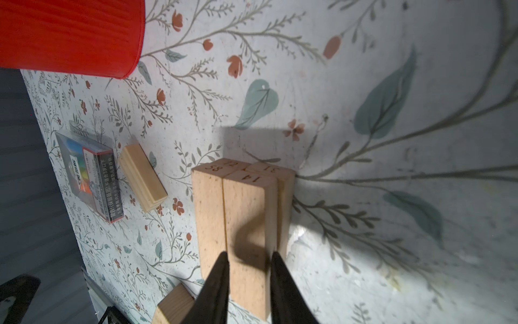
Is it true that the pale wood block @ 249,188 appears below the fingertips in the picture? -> no
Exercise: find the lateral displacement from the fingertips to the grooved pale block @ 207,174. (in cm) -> left 2.1cm
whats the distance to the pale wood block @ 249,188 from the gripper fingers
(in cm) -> roughly 3.8cm
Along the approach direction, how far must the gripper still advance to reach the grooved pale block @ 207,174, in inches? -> roughly 0.9in
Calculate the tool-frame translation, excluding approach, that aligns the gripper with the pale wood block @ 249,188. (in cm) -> right 0.1cm; up 3.8cm
